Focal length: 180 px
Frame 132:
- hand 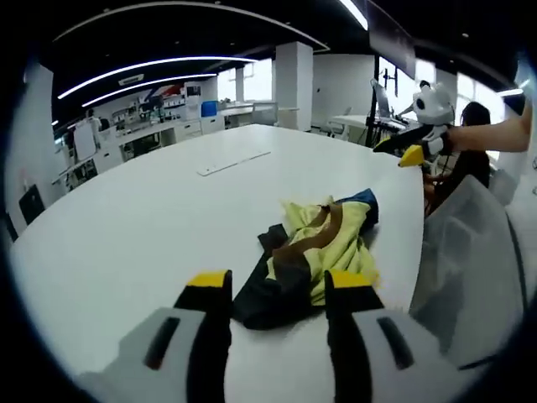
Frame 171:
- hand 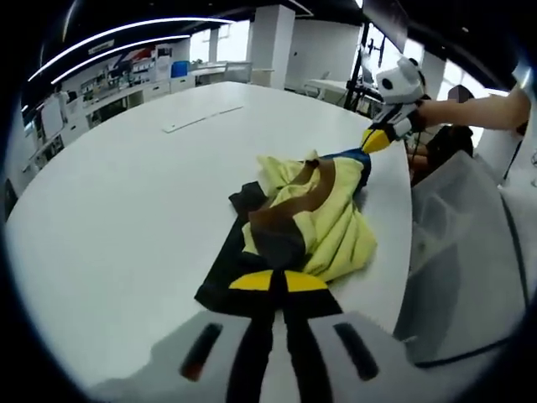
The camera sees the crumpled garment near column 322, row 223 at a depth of 17.3 centimetres.
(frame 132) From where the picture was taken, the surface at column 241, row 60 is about 472.0 centimetres away.
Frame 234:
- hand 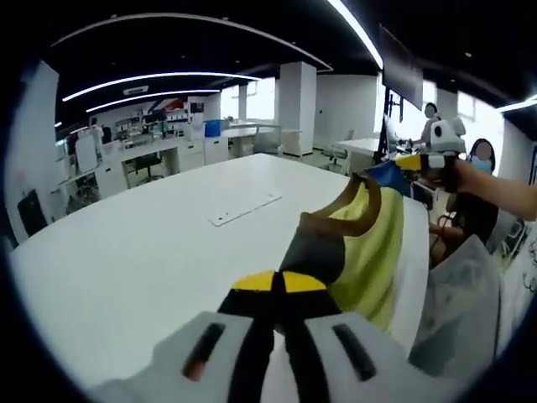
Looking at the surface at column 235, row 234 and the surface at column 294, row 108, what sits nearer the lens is the surface at column 235, row 234.
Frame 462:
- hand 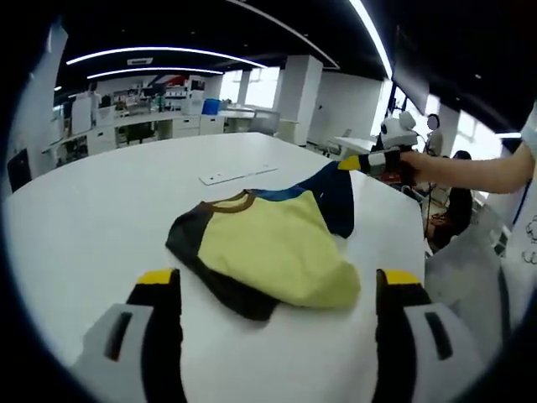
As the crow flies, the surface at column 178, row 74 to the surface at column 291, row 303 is 779.7 centimetres.
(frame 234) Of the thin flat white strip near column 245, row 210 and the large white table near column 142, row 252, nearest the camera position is the large white table.
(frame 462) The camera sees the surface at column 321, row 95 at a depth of 480.5 centimetres.
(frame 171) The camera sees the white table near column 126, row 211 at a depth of 19.8 centimetres.
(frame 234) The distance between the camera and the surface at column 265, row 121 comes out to 569.6 centimetres.
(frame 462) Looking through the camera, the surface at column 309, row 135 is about 544.0 centimetres away.
